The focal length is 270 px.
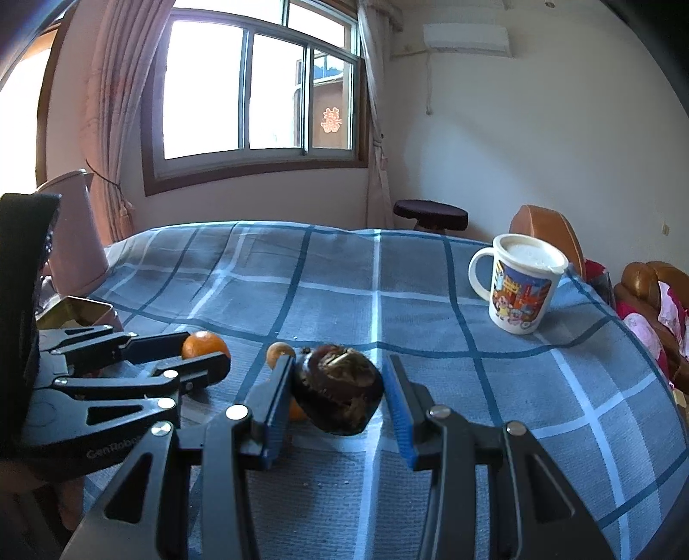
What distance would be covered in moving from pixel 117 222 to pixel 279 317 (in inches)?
39.60

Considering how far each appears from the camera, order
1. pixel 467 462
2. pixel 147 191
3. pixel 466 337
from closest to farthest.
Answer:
pixel 467 462
pixel 466 337
pixel 147 191

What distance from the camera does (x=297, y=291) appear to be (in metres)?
0.325

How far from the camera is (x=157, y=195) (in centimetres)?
95.2

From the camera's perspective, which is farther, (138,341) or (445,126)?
(445,126)

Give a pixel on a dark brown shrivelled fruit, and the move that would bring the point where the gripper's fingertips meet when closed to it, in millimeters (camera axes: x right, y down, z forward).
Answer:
[338, 394], offset (0, 3, -29)

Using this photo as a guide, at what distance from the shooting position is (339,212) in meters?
2.122

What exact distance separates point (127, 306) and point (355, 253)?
342 millimetres

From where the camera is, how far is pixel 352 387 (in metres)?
0.102

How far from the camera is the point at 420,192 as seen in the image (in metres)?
2.306

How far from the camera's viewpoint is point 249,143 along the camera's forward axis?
1314mm

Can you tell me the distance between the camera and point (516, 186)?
170.7 cm

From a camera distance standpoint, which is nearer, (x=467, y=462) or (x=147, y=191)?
(x=467, y=462)

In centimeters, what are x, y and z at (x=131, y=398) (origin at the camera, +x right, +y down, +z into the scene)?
(-9.3, 4.7, 8.6)

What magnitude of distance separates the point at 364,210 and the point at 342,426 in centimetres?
245.7

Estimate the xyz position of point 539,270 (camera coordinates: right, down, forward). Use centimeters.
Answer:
(20.5, -2.4, 20.7)

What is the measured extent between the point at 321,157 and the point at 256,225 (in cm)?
166.7

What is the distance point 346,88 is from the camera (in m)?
1.792
